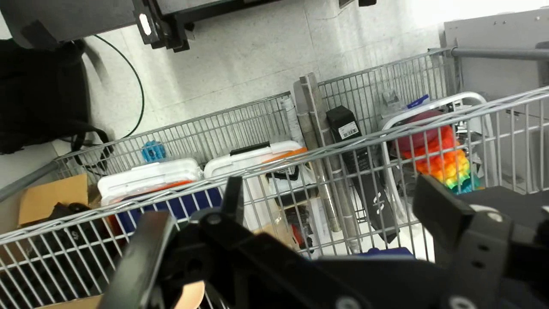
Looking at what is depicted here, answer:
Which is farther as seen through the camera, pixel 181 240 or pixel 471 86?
pixel 471 86

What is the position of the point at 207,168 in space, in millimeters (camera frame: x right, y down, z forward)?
(-187, 40, 883)

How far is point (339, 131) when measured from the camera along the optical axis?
91.8 cm

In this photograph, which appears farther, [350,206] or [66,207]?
[350,206]

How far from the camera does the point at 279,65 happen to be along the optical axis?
109.6cm

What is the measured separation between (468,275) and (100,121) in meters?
1.260

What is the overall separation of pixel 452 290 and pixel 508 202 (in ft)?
1.457

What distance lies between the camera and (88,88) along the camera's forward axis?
1.077 meters

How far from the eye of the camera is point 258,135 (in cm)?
109.5

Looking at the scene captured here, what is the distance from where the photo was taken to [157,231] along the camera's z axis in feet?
0.341

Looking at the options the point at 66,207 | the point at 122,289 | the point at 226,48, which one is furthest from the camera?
the point at 226,48

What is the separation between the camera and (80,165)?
1.127 m

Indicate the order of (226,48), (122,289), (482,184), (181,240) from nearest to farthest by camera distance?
(122,289)
(181,240)
(482,184)
(226,48)

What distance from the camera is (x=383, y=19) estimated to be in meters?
1.059

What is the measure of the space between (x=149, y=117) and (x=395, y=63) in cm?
86.0

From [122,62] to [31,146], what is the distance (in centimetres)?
39.8

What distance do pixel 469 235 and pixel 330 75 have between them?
1.067 m

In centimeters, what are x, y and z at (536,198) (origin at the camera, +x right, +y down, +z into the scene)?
(34.8, 5.8, 41.7)

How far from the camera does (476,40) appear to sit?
88.4cm

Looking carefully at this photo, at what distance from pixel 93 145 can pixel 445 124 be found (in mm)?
1122

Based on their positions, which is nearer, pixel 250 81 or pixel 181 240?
pixel 181 240

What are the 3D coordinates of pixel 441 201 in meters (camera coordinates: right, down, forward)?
(0.073, 0.021, 0.137)

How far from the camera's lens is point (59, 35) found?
354 millimetres
